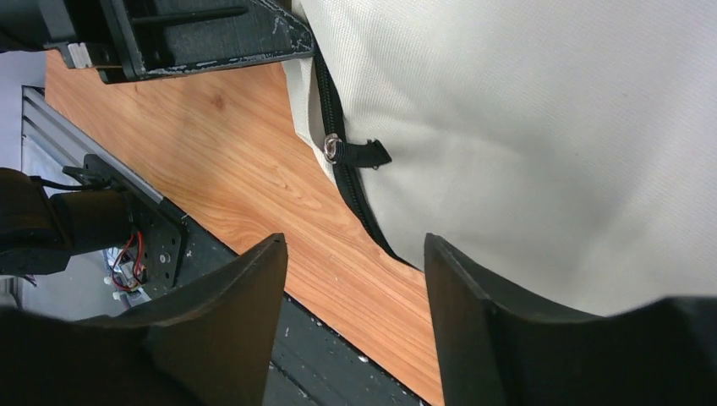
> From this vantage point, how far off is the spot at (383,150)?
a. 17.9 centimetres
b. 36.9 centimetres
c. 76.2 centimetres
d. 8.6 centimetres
a. 17.9 centimetres
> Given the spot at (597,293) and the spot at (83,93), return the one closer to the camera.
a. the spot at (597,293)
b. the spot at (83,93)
a. the spot at (597,293)
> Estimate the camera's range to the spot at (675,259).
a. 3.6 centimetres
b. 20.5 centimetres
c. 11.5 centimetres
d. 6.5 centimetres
c. 11.5 centimetres
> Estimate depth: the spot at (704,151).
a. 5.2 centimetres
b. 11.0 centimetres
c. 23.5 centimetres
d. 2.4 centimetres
b. 11.0 centimetres
